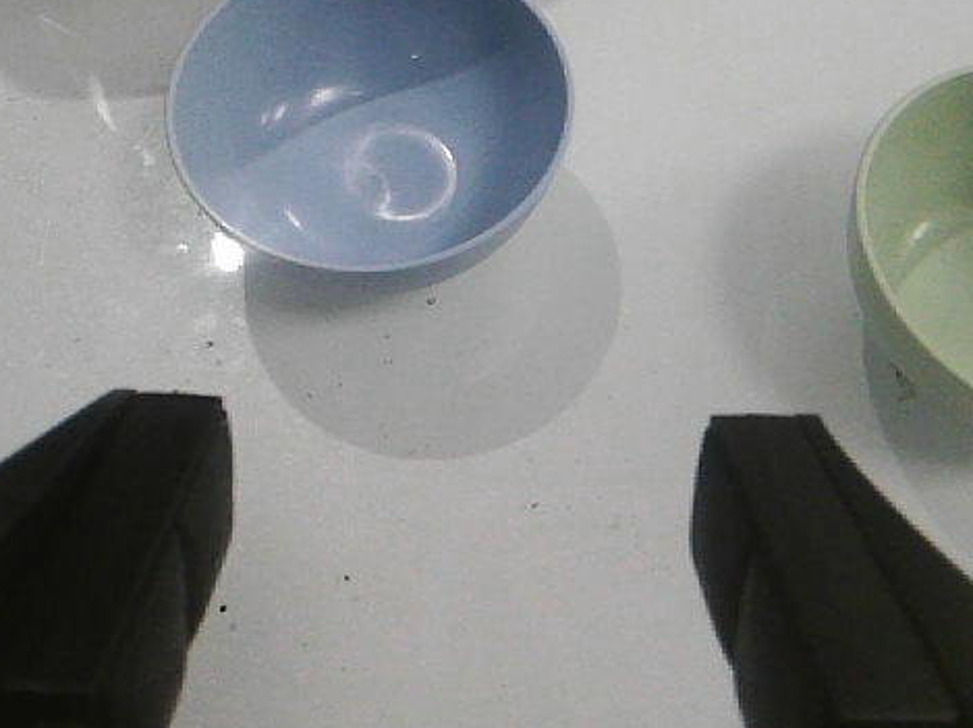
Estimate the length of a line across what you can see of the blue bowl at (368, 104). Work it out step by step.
True size: about 13.2 cm
Edge pixels: (167, 110), (569, 110)
Size in pixels = 569 - 167 = 402 px
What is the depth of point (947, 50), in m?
0.417
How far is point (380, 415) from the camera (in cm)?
34.3
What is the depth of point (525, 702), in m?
0.300
